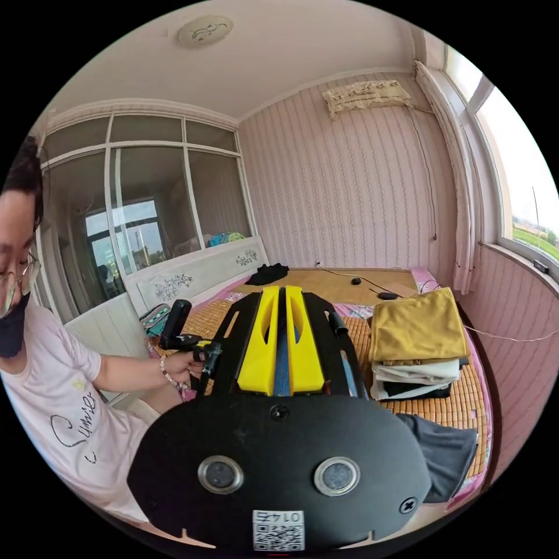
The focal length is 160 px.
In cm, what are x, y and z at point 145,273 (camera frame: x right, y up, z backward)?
(-135.3, 11.1, -130.3)

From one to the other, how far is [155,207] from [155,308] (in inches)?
47.78

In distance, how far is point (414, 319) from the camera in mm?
445

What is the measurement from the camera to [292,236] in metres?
2.277

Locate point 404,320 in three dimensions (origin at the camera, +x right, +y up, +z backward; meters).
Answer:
(0.432, -0.123, -0.465)

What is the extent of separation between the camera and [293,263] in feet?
8.054

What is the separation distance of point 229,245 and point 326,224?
1305 millimetres

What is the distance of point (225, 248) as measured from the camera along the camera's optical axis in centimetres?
204.4

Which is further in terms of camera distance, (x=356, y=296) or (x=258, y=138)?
(x=258, y=138)

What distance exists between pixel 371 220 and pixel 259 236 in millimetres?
1660

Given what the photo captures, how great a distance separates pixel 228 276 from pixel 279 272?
67.2 centimetres

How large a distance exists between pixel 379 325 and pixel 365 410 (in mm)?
568

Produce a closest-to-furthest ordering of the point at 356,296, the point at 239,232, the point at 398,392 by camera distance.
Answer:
the point at 398,392
the point at 356,296
the point at 239,232

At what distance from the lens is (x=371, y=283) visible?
1.460m

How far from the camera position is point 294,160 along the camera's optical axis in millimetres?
1773

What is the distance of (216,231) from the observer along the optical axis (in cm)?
217.2

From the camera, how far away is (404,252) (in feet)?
5.180

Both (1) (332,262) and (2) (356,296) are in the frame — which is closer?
(2) (356,296)

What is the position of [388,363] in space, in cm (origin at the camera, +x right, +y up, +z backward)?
(31.9, -23.3, -39.2)

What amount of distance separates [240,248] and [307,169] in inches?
55.18

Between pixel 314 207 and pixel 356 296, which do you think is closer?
pixel 356 296

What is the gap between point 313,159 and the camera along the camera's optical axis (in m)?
1.660

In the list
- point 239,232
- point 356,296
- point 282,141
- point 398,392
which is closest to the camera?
point 398,392
